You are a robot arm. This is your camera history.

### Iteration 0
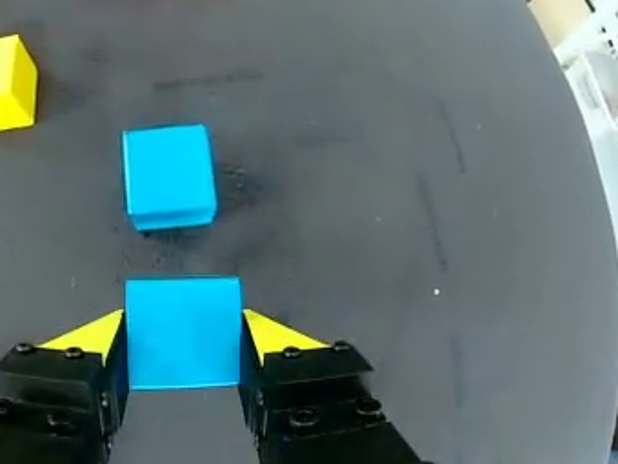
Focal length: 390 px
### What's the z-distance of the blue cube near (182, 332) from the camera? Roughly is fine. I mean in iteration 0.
Approximately 94 mm.


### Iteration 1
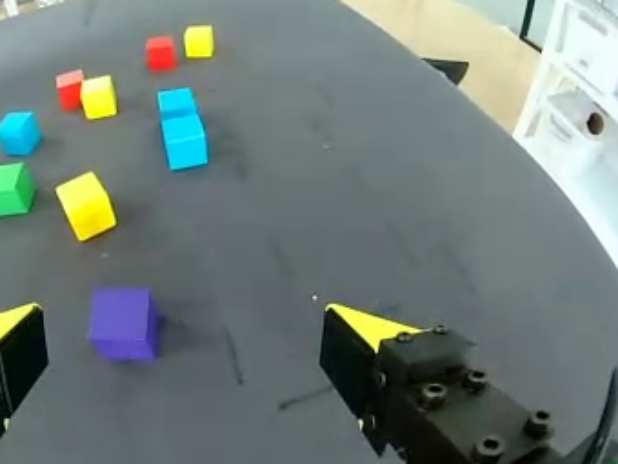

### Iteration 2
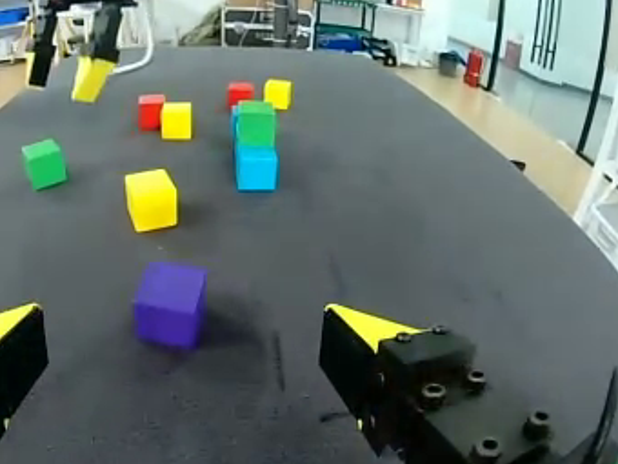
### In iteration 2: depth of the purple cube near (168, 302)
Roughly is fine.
Approximately 164 mm.

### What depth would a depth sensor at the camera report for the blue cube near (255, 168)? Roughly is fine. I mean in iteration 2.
Approximately 297 mm.


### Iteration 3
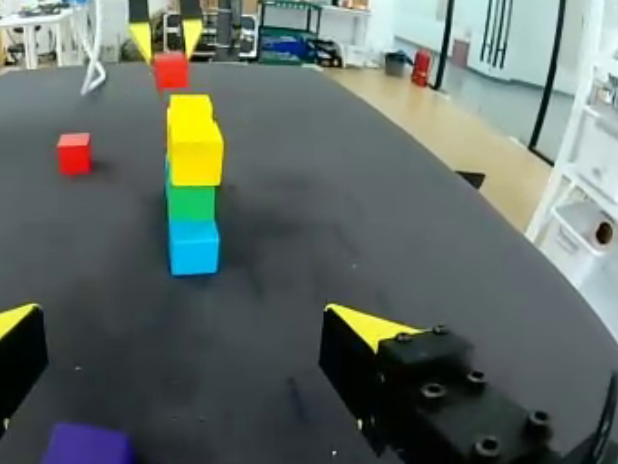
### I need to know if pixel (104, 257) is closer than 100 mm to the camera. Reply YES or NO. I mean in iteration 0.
NO.

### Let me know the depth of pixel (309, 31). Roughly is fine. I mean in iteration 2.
Approximately 3632 mm.

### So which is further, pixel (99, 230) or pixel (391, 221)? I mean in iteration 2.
Pixel (391, 221).

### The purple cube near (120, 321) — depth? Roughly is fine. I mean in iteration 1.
Approximately 170 mm.

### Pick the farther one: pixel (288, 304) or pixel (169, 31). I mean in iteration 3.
Pixel (169, 31).

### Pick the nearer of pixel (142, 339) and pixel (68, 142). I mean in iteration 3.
Pixel (142, 339).

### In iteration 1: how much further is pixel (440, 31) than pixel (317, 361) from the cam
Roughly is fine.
Approximately 2361 mm.

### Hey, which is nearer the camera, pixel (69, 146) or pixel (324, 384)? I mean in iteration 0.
Pixel (324, 384).

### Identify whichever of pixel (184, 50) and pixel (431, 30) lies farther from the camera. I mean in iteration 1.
Pixel (431, 30).

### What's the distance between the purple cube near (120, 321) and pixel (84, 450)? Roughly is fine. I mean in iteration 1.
Approximately 75 mm.

